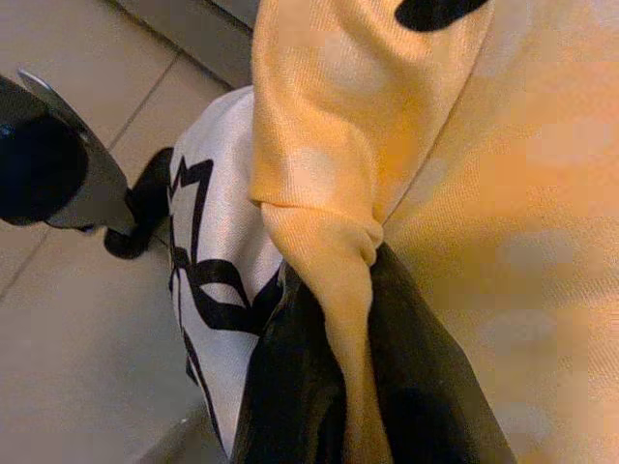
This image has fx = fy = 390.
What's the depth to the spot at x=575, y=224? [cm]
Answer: 8.2 cm
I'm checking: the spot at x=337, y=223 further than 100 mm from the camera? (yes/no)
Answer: No
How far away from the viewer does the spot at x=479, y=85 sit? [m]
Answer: 0.085 m
